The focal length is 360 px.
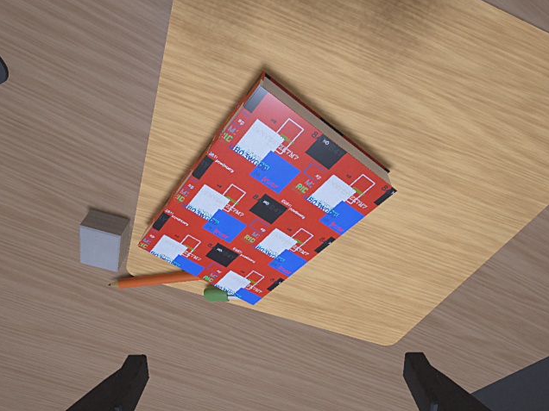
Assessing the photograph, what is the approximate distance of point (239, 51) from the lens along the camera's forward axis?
0.237 m

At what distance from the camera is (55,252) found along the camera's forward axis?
37.3 cm

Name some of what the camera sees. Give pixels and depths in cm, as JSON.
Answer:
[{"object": "book", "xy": [266, 196], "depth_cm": 27.5}, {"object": "pen", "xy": [154, 280], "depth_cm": 37.3}, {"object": "block", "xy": [104, 240], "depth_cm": 32.2}, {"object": "plug", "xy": [217, 295], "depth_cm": 37.5}]

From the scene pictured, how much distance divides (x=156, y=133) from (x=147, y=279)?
0.169 metres

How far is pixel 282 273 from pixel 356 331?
15.5cm

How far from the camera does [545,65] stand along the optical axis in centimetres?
23.2

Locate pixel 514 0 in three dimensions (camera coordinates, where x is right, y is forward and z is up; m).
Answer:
(0.141, 0.213, 0.120)

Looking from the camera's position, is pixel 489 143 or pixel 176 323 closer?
pixel 489 143

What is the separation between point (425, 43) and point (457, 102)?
49 millimetres

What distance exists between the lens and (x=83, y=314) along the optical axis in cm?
43.9

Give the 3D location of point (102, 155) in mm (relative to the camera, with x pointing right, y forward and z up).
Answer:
(-141, 296, 41)

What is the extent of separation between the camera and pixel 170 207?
0.943 feet

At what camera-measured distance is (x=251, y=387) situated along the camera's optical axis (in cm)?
52.7

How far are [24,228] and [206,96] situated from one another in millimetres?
240

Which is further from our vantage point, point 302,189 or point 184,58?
point 302,189

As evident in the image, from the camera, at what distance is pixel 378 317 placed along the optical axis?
404 mm

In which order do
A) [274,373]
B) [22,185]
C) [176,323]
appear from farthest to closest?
[274,373] > [176,323] > [22,185]

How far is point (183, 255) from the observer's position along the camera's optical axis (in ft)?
1.053
